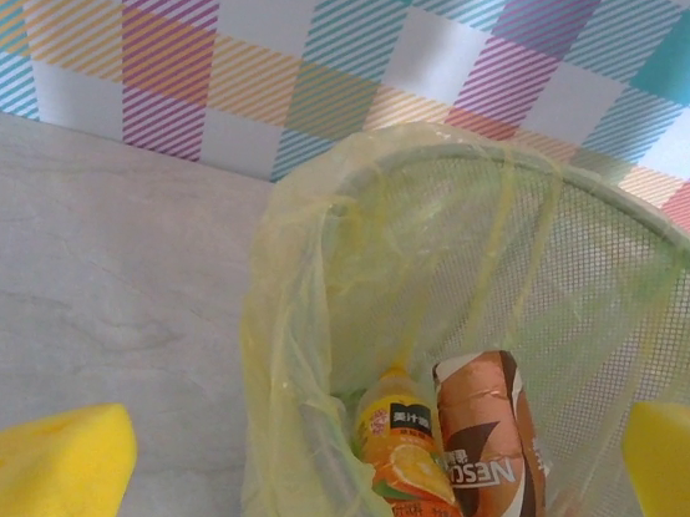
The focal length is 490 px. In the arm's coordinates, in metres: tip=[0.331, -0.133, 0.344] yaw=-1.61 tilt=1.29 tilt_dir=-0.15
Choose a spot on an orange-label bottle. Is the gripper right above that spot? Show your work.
Orange-label bottle: at (412, 455)
Spot straight below the gripper: (306, 514)
Error right in the image ≈ 0.090 m
Error up in the image ≈ 0.077 m
Image right, in the arm's axes = (cos(yaw), sin(yaw)) = (cos(-1.61), sin(-1.61)) = (-0.039, -0.999)
Image up, in the arm's axes = (-sin(yaw), cos(yaw)) = (0.999, -0.039)
Move = error right × image right + error up × image up = 0.090 × (-0.039, -0.999) + 0.077 × (0.999, -0.039) = (0.073, -0.093) m
Goal = tip + move = (0.331, -0.133) + (0.073, -0.093) = (0.404, -0.226) m
Length of the move = √(0.073² + (-0.093)²) = 0.118 m
Lined up (within 0.02 m)? 0.118 ≥ 0.02, so no
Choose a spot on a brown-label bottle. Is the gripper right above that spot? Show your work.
Brown-label bottle: at (487, 442)
Spot straight below the gripper: (306, 514)
Error right in the image ≈ 0.128 m
Error up in the image ≈ 0.081 m
Image right, in the arm's axes = (cos(yaw), sin(yaw)) = (cos(-1.61), sin(-1.61)) = (-0.039, -0.999)
Image up, in the arm's axes = (-sin(yaw), cos(yaw)) = (0.999, -0.039)
Move = error right × image right + error up × image up = 0.128 × (-0.039, -0.999) + 0.081 × (0.999, -0.039) = (0.076, -0.131) m
Goal = tip + move = (0.331, -0.133) + (0.076, -0.131) = (0.407, -0.264) m
Length of the move = √(0.076² + (-0.131)²) = 0.151 m
Lined up (within 0.02 m)? 0.151 ≥ 0.02, so no
